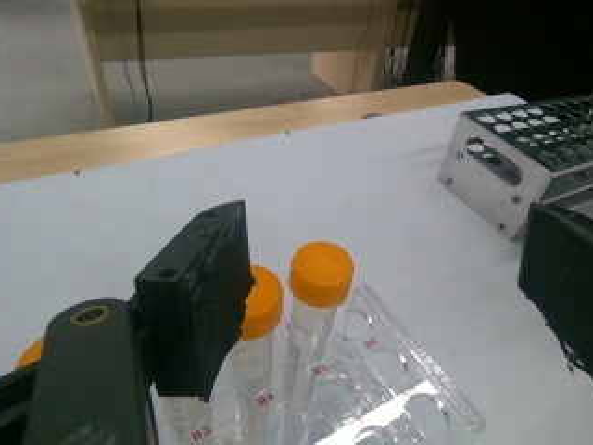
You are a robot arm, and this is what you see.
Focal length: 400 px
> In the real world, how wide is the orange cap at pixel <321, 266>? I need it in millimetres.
20 millimetres
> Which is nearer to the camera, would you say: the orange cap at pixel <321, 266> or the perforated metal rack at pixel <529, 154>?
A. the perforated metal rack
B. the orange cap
B
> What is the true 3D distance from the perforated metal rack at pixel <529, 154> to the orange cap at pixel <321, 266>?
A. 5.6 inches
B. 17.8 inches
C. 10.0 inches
C
